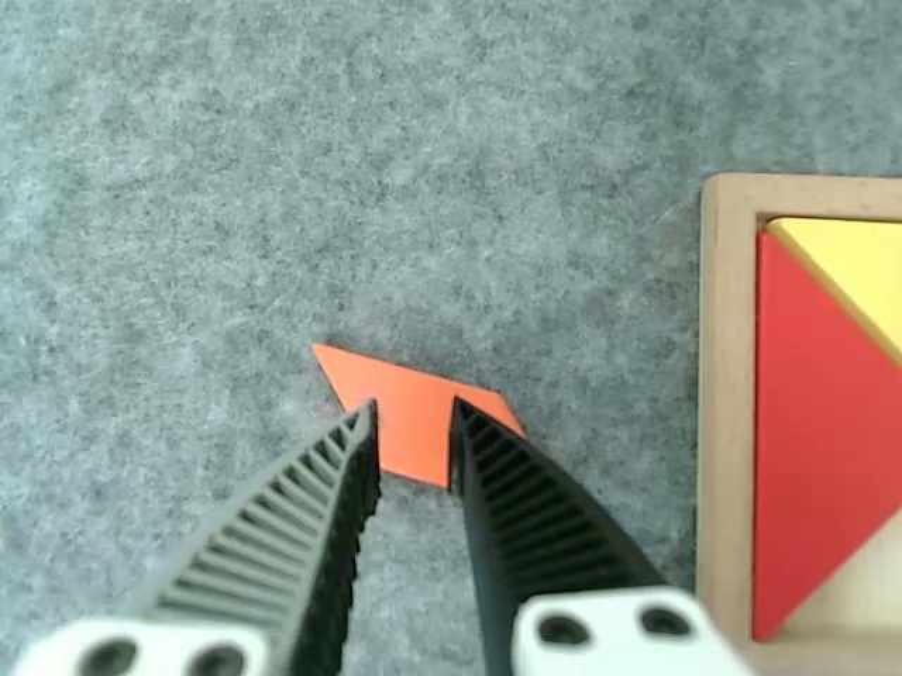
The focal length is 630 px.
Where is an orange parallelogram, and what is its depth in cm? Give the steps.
Pixel: (402, 383)
Edge pixels: (396, 473), (424, 372)
Span in pixels = √((424 - 396)² + (473 - 372)²) = 105 px
Real span ≈ 2.4 cm
Distance = focal length · real span / span in pixels = 630 · 2.4 / 105 = 14.4 cm
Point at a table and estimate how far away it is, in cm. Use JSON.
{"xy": [212, 171], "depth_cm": 15.6}
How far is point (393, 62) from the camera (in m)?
0.157
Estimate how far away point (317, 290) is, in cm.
15.3
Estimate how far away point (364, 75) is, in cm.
15.7
